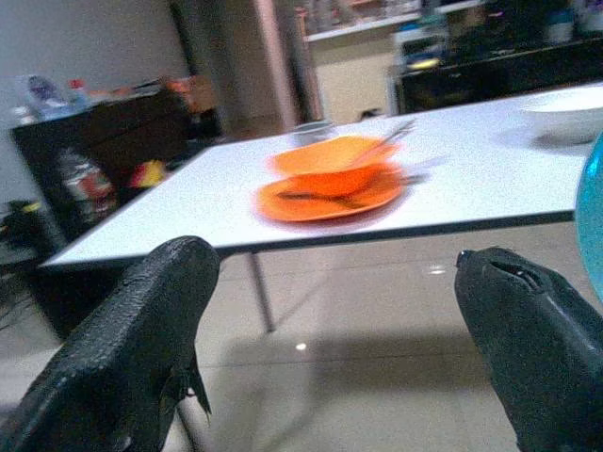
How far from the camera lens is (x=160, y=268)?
77 millimetres

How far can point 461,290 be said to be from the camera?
3.95 inches

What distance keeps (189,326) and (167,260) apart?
0.015m

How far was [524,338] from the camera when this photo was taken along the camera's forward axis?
72 millimetres

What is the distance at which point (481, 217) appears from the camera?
1.516 feet

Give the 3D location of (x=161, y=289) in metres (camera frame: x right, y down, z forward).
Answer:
(-0.026, 0.012, 0.071)

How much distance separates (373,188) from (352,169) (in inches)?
2.64

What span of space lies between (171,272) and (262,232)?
1.515 ft

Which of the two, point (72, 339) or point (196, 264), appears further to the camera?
point (196, 264)

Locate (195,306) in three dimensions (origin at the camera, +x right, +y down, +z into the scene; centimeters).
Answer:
(-2.5, 1.8, 8.8)

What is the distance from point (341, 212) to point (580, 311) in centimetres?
44.0

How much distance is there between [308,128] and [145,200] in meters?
0.366

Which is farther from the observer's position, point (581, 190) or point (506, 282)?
point (581, 190)

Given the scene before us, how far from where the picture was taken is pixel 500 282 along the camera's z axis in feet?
0.263

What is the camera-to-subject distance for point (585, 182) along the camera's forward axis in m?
0.190

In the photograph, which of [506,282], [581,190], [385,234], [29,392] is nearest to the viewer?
[29,392]

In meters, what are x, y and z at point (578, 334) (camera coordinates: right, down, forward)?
(0.043, 0.017, 0.060)

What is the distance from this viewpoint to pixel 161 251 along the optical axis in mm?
91

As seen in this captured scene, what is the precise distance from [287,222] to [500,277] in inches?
18.67

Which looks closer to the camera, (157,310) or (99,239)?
(157,310)

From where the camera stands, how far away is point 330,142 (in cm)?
68.5

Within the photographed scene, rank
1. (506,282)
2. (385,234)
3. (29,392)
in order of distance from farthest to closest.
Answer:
1. (385,234)
2. (506,282)
3. (29,392)

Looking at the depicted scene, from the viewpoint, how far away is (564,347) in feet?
0.203
